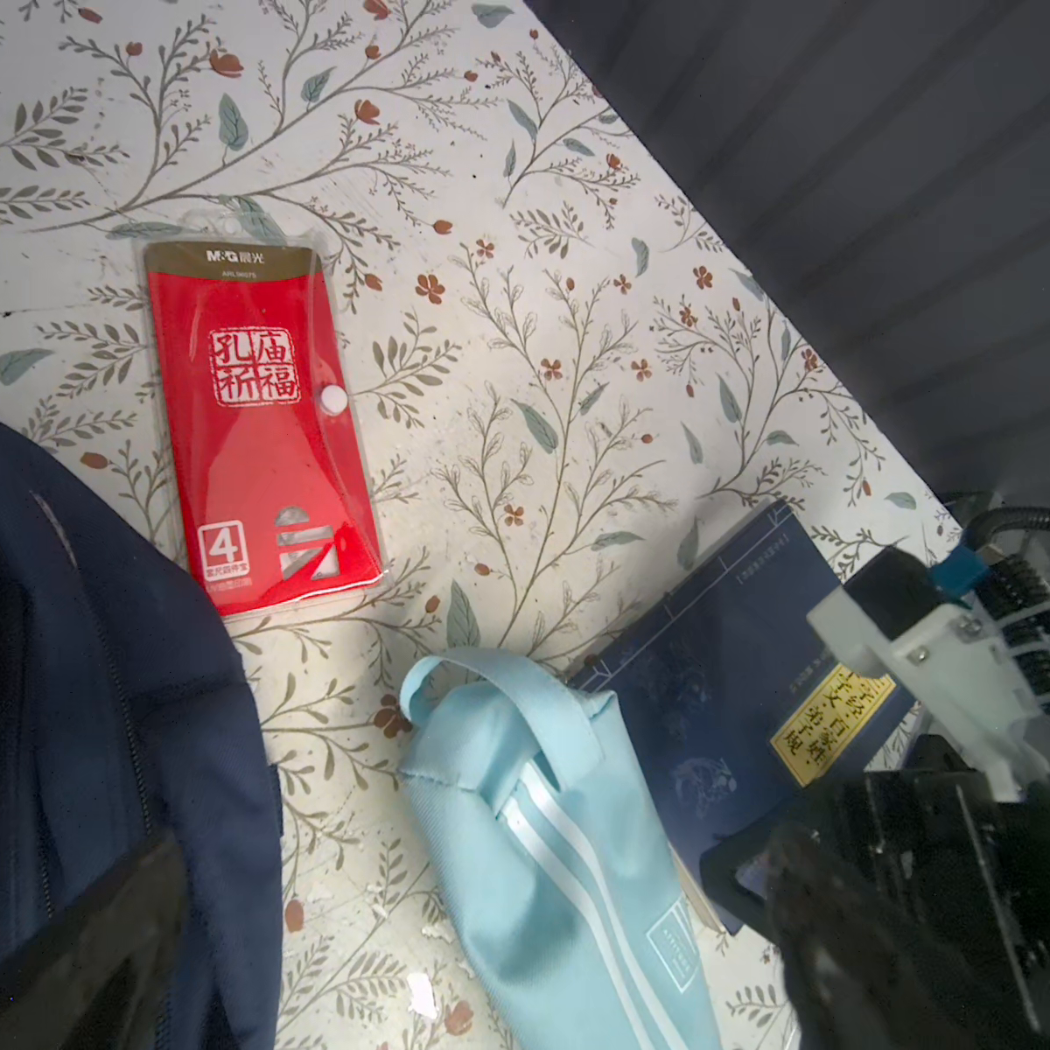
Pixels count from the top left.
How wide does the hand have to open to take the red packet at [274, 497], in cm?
Maybe 7.6cm.

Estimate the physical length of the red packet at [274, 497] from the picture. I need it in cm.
Best guess, 16.1cm.

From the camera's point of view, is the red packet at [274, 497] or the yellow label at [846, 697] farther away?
Farther: the yellow label

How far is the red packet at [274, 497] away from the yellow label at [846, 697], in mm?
They're about 326mm apart.

